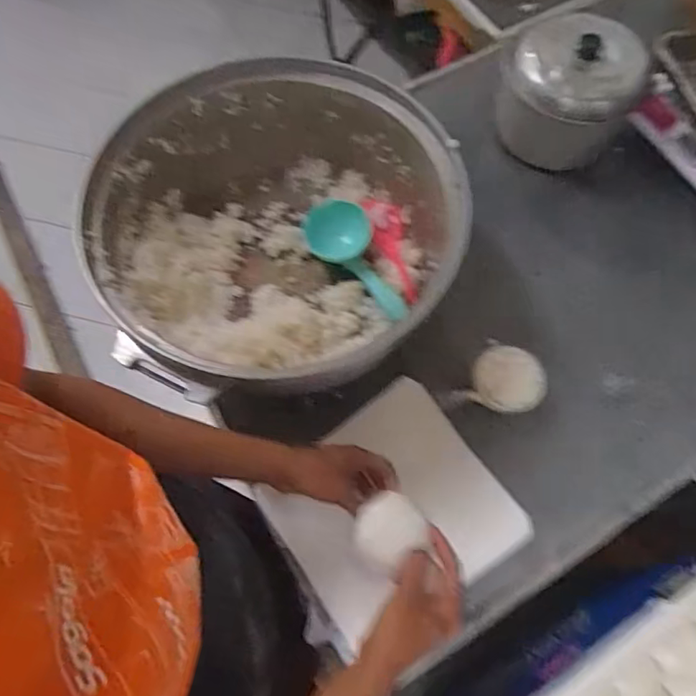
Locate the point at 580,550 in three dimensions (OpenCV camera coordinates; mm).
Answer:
(288, 252, 692)

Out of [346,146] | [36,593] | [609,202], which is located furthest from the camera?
[609,202]

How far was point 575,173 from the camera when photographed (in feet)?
3.13

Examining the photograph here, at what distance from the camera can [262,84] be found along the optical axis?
2.599ft

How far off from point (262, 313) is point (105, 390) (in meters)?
0.30

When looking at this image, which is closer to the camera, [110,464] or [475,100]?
[110,464]

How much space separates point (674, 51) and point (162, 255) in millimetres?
869

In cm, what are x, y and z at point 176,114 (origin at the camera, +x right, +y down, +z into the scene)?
(-23.7, -32.4, 77.2)

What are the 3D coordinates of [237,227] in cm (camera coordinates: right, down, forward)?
(-17.3, -18.8, 86.7)

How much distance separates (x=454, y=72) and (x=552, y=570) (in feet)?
2.69

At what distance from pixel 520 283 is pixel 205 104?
0.56 metres

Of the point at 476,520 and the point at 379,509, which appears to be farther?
the point at 476,520

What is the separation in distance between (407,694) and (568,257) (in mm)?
692

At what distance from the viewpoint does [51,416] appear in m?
0.39

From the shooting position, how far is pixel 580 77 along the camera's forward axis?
81.3 centimetres

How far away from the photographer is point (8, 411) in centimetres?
34.7

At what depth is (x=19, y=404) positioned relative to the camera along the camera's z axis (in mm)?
361

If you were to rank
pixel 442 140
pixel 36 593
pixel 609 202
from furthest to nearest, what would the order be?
pixel 609 202
pixel 442 140
pixel 36 593

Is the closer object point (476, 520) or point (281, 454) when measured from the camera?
point (281, 454)

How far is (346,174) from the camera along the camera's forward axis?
0.89 m

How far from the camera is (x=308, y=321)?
0.78 m

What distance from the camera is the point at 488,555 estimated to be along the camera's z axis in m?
0.72

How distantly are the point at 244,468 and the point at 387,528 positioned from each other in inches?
6.35
